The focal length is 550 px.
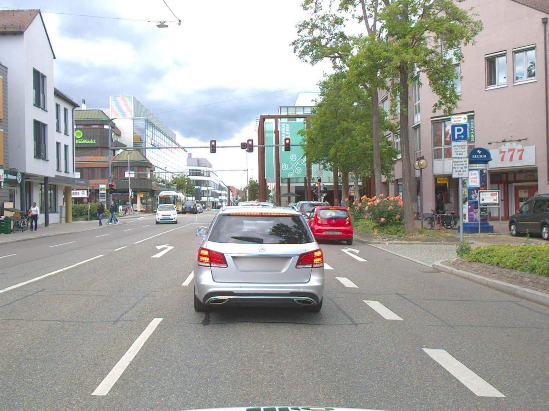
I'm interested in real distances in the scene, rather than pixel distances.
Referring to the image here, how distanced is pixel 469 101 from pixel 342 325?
35.0 meters

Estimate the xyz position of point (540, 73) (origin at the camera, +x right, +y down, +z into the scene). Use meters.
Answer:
(16.71, -7.94, 35.16)

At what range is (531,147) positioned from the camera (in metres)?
35.6

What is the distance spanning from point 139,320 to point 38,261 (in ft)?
28.9

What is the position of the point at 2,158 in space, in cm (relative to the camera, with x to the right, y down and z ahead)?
(-1491, -248, 3007)

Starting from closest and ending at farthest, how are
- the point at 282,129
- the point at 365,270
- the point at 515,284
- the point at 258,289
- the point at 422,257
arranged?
the point at 258,289 → the point at 515,284 → the point at 365,270 → the point at 422,257 → the point at 282,129

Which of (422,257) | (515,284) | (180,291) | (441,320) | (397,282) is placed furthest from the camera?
(422,257)

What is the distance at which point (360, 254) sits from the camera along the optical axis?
17.2m

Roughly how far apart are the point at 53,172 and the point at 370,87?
23.7 m

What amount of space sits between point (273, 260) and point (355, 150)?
25.7 meters

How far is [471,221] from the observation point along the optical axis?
28.3 metres

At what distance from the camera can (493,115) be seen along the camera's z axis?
37.4 metres

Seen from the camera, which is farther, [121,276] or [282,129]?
[282,129]

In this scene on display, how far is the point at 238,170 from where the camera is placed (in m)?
76.2

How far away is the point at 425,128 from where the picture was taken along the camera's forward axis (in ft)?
135

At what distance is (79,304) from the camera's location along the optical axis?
27.1 feet

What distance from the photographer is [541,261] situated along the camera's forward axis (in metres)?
10.9

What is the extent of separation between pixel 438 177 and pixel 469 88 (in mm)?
7946

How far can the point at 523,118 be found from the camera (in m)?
36.0

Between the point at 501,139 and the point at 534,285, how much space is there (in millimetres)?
29613

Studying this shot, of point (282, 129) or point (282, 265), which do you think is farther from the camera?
point (282, 129)

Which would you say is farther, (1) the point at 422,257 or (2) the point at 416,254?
(2) the point at 416,254

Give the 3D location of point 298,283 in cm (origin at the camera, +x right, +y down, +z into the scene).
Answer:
(30, 93, 698)
